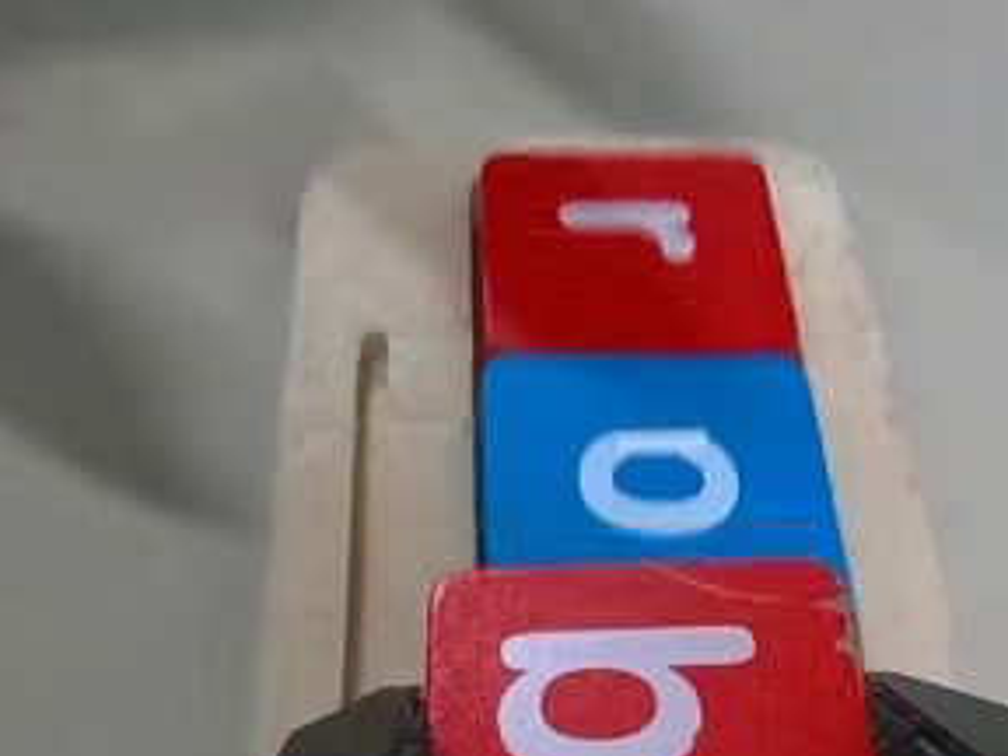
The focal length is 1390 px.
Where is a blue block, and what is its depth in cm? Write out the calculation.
Position in the image: (617, 460)
Opposite edges: (481, 465), (824, 465)
Size in pixels = 824 - 481 = 343 px
Physical size ≈ 2.9 cm
Distance = focal length · physical size / size in pixels = 1390 · 2.9 / 343 = 11.8 cm
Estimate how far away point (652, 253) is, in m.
0.132
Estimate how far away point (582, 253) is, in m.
0.132
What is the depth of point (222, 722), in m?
0.115
